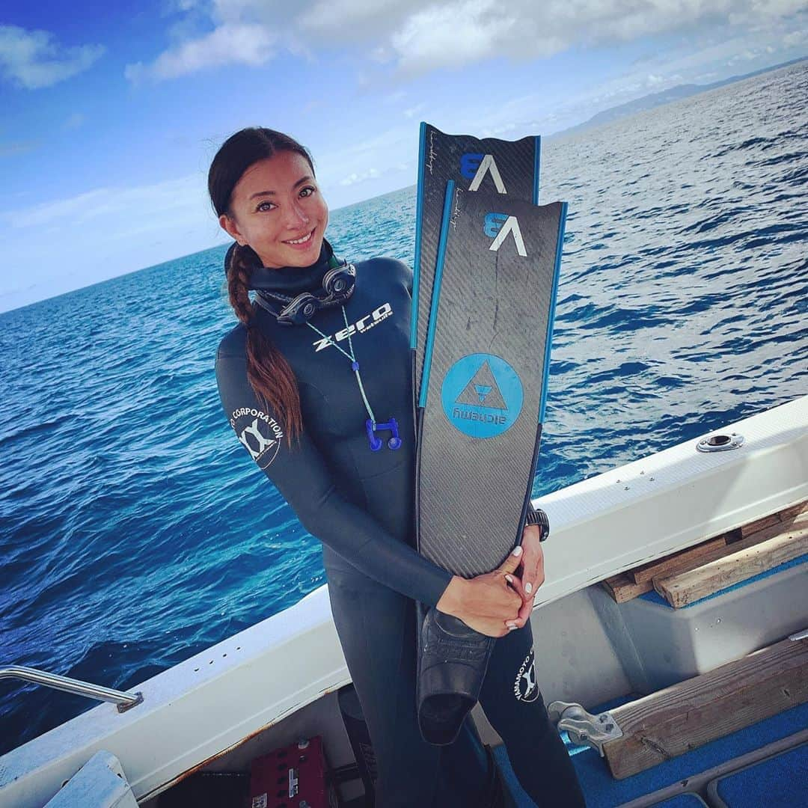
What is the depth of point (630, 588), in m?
2.002
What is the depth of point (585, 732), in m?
1.939
